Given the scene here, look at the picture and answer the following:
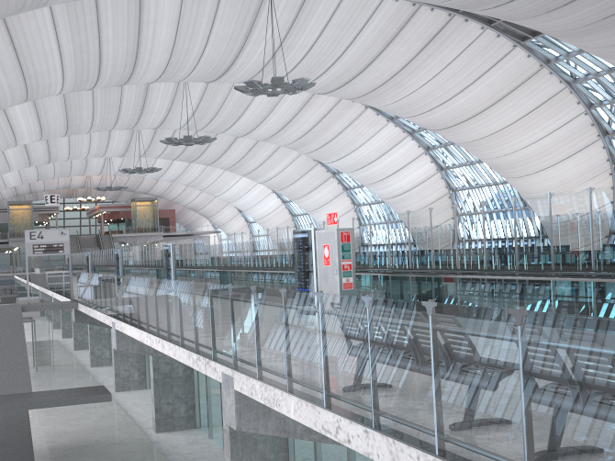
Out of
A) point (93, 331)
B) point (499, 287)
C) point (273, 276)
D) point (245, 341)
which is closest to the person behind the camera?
point (245, 341)

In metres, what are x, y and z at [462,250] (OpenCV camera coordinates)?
(3.09, 0.40, 16.65)

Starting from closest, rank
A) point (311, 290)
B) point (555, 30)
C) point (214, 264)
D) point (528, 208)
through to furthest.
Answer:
point (528, 208) → point (311, 290) → point (214, 264) → point (555, 30)

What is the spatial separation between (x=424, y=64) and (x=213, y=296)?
128ft

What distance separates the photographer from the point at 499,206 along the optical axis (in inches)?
607

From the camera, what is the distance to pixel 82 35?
39553 mm

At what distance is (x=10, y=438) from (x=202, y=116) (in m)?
42.2

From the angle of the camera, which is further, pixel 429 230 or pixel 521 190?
pixel 521 190

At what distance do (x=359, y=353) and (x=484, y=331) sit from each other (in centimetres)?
181

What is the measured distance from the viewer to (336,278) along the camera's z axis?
51.0 ft

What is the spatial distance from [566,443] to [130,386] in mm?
36769

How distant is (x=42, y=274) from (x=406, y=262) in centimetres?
3065

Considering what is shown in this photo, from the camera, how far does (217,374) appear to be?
10.9 meters

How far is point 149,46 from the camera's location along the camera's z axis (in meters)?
42.2

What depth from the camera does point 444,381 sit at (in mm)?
5472

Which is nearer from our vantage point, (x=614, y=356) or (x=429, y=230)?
(x=614, y=356)

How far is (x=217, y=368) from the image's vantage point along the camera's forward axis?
427 inches

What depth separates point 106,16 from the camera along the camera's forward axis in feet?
128

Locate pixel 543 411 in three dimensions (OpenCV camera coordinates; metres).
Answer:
(1.28, 0.99, 4.53)

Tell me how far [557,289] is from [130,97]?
2017 inches

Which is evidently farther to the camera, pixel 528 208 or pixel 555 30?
pixel 555 30

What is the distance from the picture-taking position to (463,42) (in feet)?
152

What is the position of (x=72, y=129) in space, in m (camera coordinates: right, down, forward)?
(-18.03, -7.78, 61.37)
